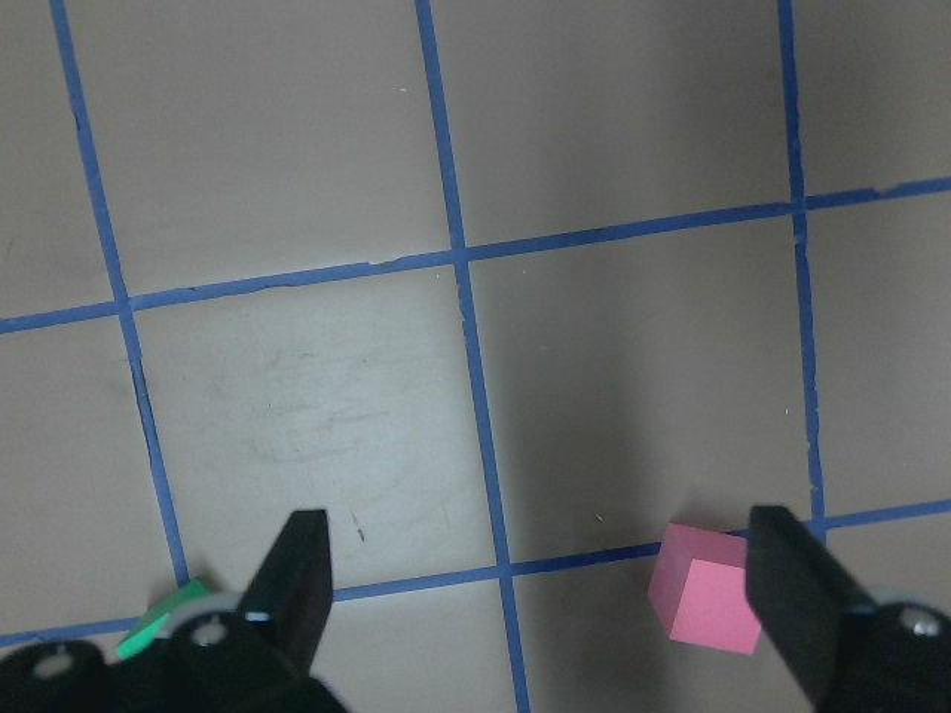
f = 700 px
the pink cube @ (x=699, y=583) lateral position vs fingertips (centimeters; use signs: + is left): -12.4
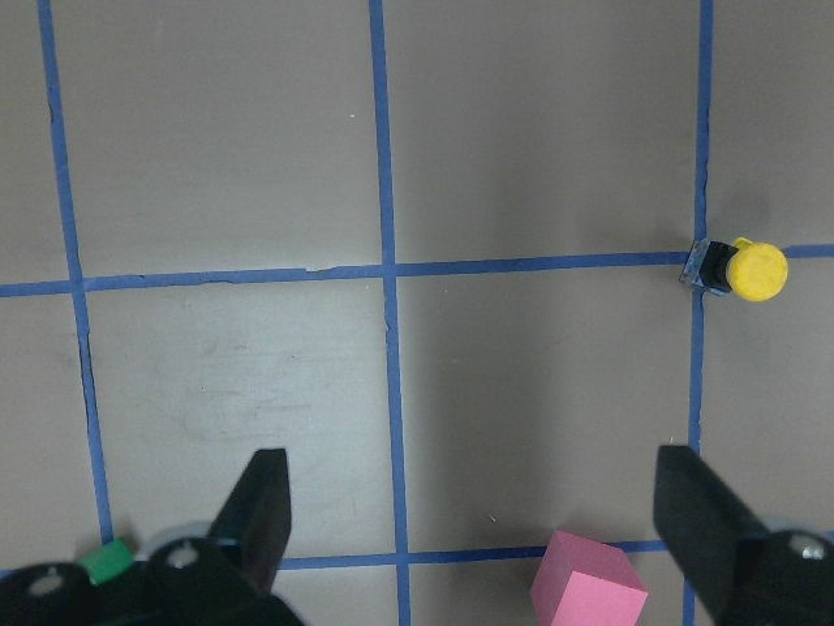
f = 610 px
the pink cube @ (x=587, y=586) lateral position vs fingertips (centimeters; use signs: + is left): -9.9
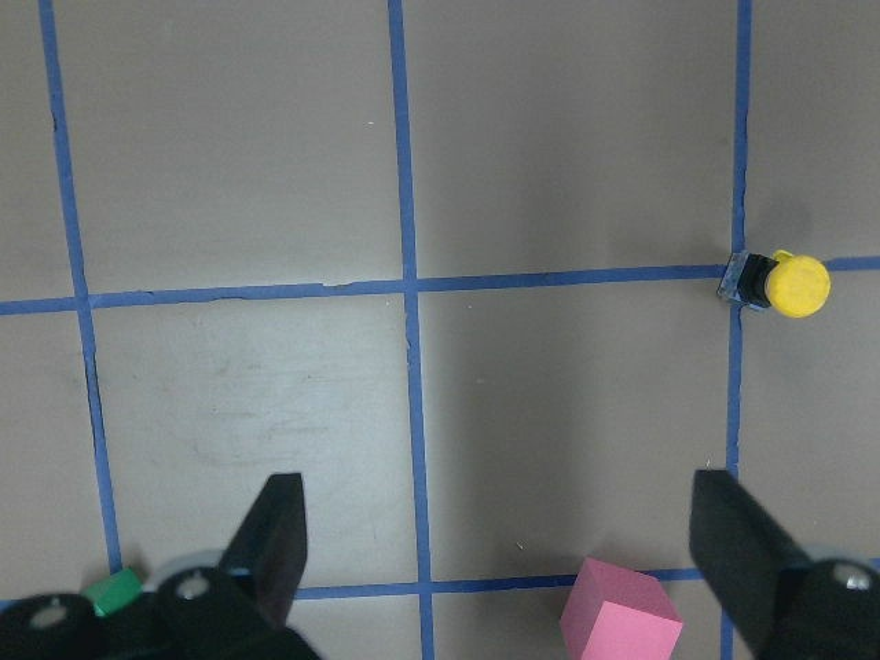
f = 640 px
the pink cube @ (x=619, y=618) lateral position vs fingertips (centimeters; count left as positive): -10.0
